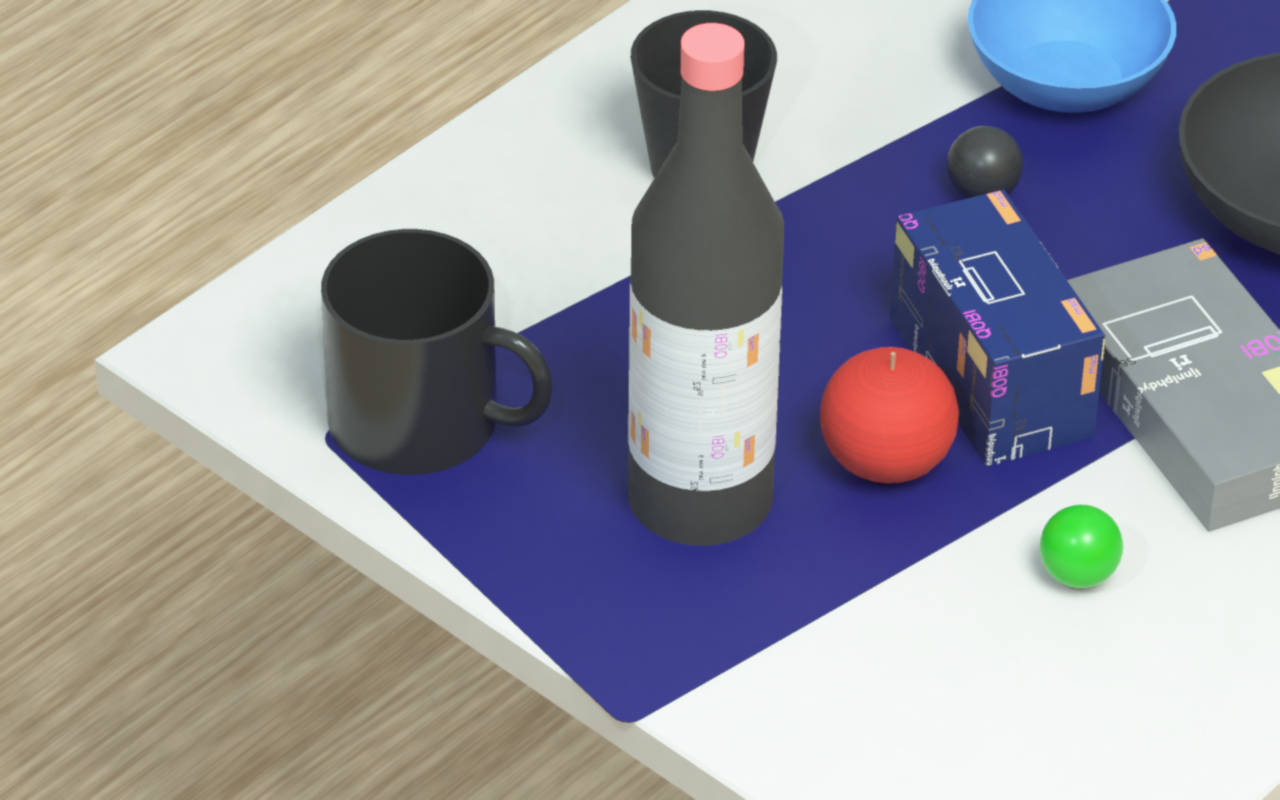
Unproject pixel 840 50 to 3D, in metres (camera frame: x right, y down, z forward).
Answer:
(0.117, -0.205, 2.601)

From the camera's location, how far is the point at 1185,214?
2494mm

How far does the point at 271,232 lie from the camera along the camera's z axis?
140.17 inches

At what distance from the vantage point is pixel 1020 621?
226.2cm

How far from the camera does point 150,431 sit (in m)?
3.390

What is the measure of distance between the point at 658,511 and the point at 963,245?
22.5cm

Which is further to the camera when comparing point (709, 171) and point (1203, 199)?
point (1203, 199)

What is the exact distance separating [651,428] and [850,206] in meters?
0.293

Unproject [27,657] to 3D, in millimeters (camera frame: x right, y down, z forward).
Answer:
(-443, 186, 3215)

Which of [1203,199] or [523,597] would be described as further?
[1203,199]

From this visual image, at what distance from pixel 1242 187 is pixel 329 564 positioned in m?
0.998

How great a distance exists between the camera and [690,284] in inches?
85.67

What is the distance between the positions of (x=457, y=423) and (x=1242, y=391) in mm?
413

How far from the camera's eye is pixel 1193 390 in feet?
7.665

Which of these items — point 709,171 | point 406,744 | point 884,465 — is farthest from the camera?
point 406,744

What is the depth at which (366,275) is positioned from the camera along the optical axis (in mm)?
2345

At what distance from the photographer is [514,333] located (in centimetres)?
229.5

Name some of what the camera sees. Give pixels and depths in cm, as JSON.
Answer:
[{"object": "ball", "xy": [984, 162], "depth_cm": 247.0}, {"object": "box", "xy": [997, 326], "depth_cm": 231.2}]
